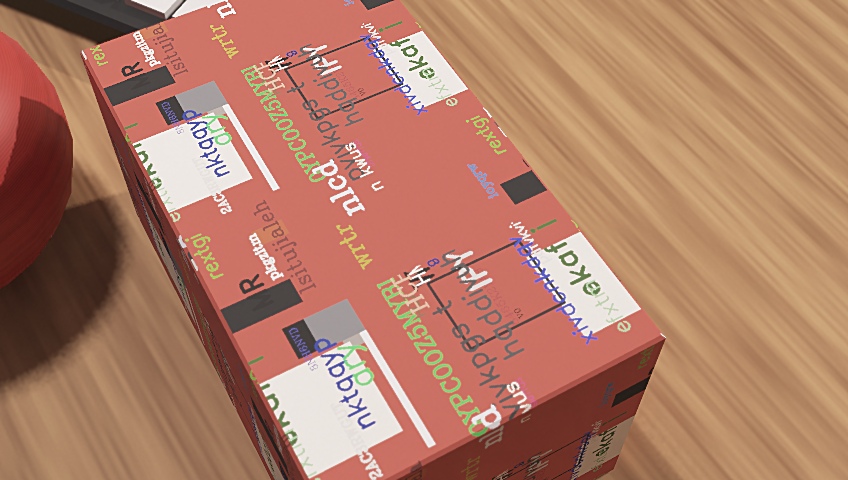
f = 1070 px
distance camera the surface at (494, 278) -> around 0.225 metres
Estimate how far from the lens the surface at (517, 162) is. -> around 0.243 metres
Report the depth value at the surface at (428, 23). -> around 0.366 metres
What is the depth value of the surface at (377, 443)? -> around 0.203 metres
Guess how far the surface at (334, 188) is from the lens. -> around 0.238 metres
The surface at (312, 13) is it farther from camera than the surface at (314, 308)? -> yes
